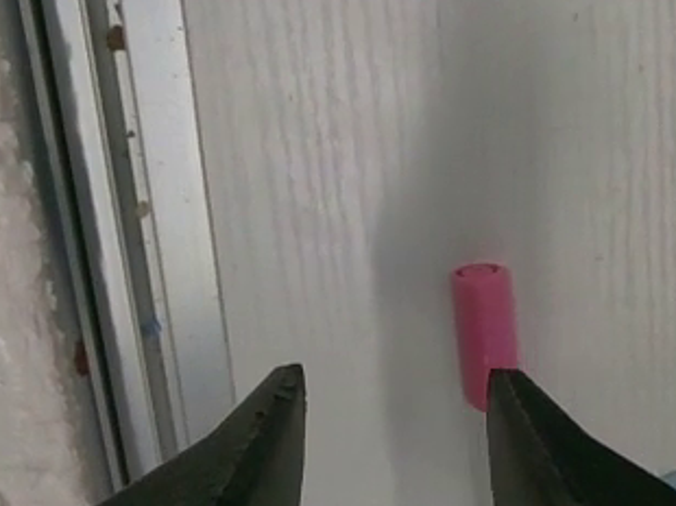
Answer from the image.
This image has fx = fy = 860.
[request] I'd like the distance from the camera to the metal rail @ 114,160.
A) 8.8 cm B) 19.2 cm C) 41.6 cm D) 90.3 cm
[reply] B
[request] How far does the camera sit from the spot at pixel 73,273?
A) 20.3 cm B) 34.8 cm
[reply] A
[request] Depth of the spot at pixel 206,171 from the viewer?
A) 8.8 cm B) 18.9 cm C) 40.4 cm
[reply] B
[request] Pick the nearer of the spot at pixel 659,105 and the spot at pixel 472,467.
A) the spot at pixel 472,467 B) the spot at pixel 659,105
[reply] B
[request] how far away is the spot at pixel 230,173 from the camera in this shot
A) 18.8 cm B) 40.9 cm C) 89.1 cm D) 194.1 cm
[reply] A
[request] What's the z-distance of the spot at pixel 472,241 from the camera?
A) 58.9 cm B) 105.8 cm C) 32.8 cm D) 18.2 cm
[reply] D
